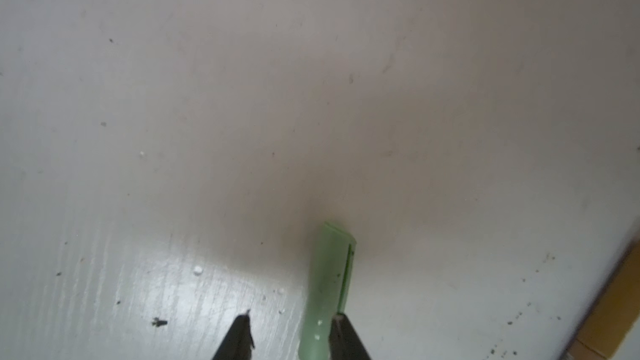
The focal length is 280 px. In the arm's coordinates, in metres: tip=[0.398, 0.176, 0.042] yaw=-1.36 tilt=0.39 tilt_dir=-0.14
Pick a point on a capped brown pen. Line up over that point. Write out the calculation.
Capped brown pen: at (612, 309)
Going straight down, the gripper lands at: (279, 285)
Gap right in the picture: about 0.162 m
Gap up in the picture: about -0.015 m
Picture right, in the arm's axes = (cos(yaw), sin(yaw)) = (cos(-1.36), sin(-1.36)) = (0.209, -0.978)
Picture up, in the arm's axes = (-sin(yaw), cos(yaw)) = (0.978, 0.209)
Move = gap right * picture right + gap up * picture up = 0.162 * (0.209, -0.978) + (-0.015) * (0.978, 0.209) = (0.019, -0.162) m
Target = tip + move = (0.398, 0.176) + (0.019, -0.162) = (0.417, 0.014) m
Length of the move = sqrt(0.019^2 + (-0.162)^2) = 0.163 m
Lined up already (within 0.02 m)? 0.163 >= 0.02, so no
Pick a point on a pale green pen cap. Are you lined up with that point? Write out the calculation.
Pale green pen cap: at (327, 278)
Going straight down, the gripper lands at: (279, 285)
Gap right in the picture: about 0.020 m
Gap up in the picture: about 0.004 m
Picture right, in the arm's axes = (cos(yaw), sin(yaw)) = (cos(-1.36), sin(-1.36)) = (0.209, -0.978)
Picture up, in the arm's axes = (-sin(yaw), cos(yaw)) = (0.978, 0.209)
Move = gap right * picture right + gap up * picture up = 0.020 * (0.209, -0.978) + 0.004 * (0.978, 0.209) = (0.008, -0.019) m
Target = tip + move = (0.398, 0.176) + (0.008, -0.019) = (0.406, 0.157) m
Length of the move = sqrt(0.008^2 + (-0.019)^2) = 0.021 m
Lined up (within 0.02 m)? 0.021 >= 0.02, so no
